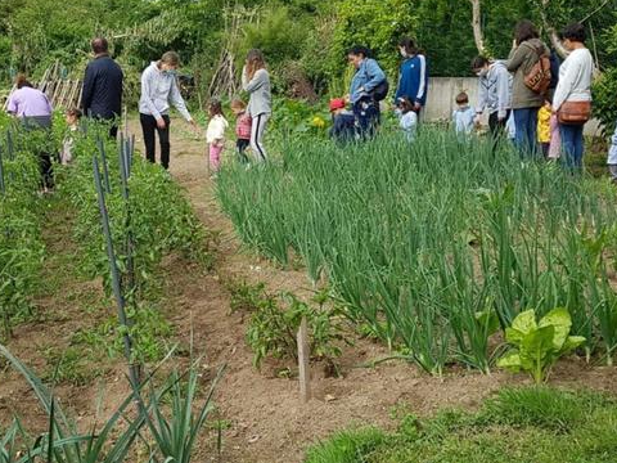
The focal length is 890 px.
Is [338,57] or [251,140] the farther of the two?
[338,57]

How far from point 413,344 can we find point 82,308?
2231 mm

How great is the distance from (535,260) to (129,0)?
18636mm

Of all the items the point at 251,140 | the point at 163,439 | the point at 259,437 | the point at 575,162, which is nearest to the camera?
the point at 163,439

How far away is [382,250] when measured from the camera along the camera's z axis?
396 cm

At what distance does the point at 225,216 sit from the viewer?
22.5ft

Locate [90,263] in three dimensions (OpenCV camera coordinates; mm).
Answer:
(-1055, 153, 4253)

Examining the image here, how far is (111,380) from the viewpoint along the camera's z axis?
392 centimetres

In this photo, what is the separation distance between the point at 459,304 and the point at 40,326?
2519mm

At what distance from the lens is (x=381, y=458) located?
9.28 feet

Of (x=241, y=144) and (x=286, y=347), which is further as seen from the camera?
(x=241, y=144)

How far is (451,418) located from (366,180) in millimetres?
2584

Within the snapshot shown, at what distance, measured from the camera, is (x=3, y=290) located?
142 inches

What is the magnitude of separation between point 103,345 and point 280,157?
12.5 feet

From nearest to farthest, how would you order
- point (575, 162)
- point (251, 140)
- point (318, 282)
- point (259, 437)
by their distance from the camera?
point (259, 437) < point (318, 282) < point (575, 162) < point (251, 140)

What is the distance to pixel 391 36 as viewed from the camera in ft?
38.4

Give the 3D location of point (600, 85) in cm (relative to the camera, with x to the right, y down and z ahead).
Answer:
(268, -134, 830)

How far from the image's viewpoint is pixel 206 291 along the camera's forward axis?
5.14 m

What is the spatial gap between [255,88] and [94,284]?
3.48m

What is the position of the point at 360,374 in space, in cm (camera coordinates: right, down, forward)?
(20, 56, 352)

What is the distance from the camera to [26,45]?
19.5 meters

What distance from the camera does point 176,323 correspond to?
4581mm

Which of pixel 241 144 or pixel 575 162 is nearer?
pixel 575 162
